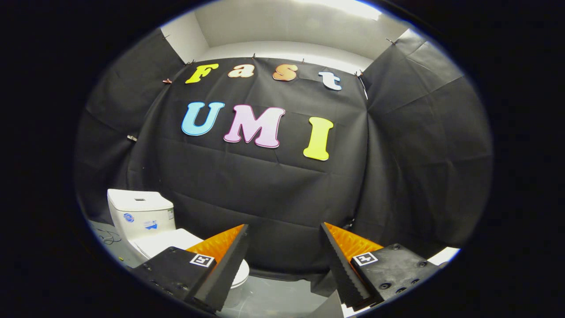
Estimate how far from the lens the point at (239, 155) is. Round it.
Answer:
77cm
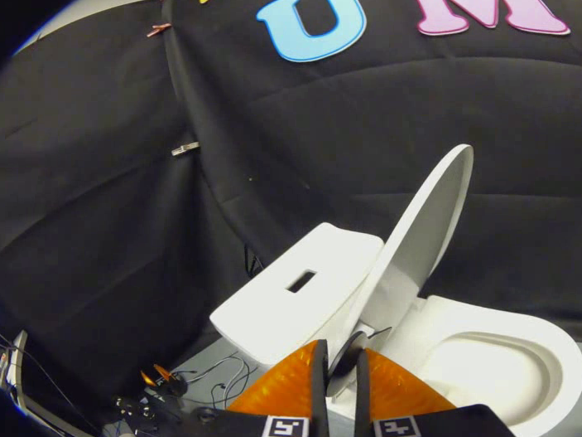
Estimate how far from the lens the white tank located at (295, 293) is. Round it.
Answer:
46cm
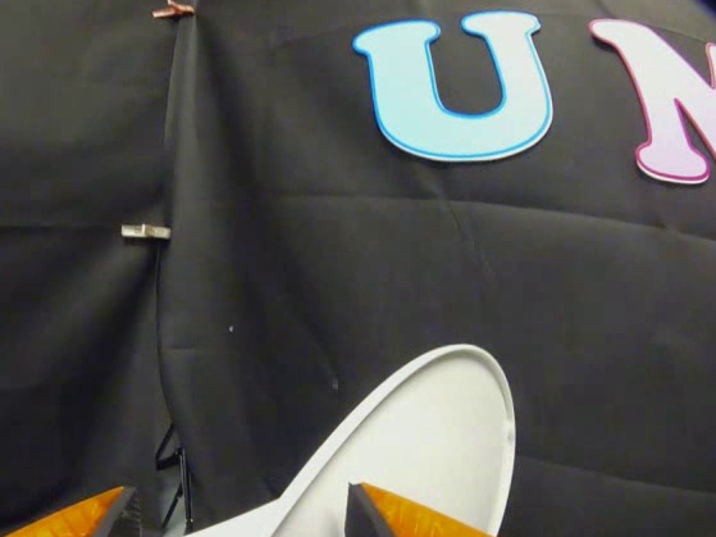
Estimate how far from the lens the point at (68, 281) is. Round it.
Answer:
66cm
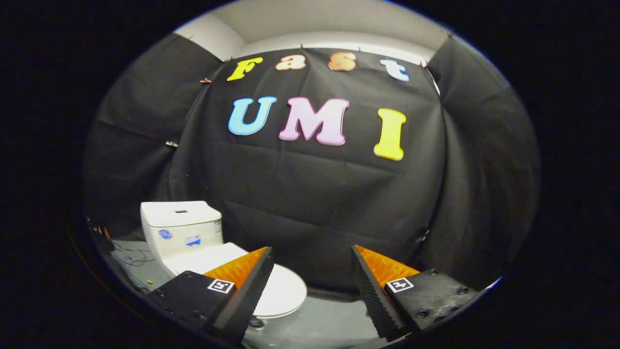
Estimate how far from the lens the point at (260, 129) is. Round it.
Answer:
80cm
